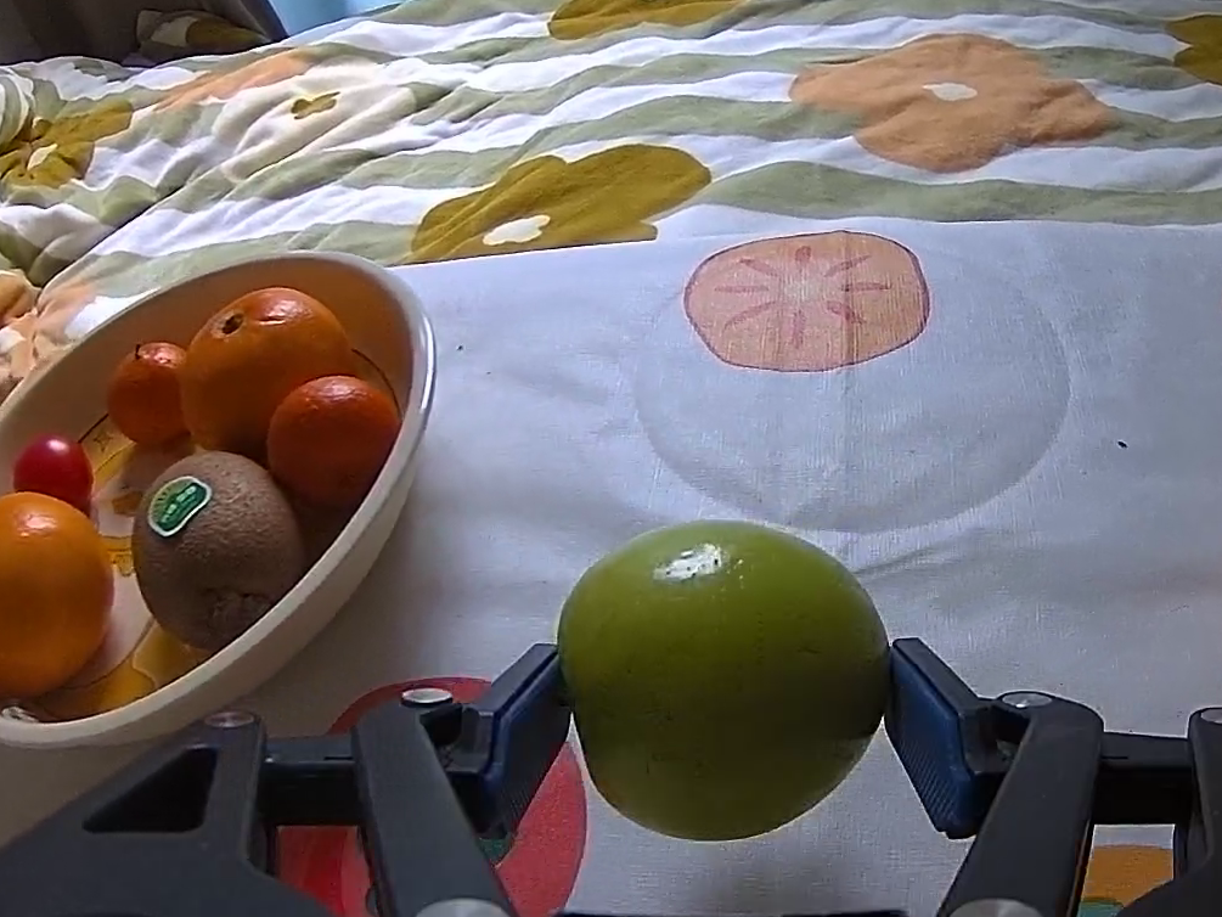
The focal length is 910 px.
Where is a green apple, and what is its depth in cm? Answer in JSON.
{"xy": [721, 679], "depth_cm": 12.5}
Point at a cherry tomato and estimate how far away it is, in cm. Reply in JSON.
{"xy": [52, 466], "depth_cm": 24.4}
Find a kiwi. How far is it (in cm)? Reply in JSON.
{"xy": [220, 545], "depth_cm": 19.4}
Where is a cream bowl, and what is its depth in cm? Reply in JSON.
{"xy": [381, 502], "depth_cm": 20.7}
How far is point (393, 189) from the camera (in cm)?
79.4
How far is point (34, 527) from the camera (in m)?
0.193
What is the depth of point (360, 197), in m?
0.790
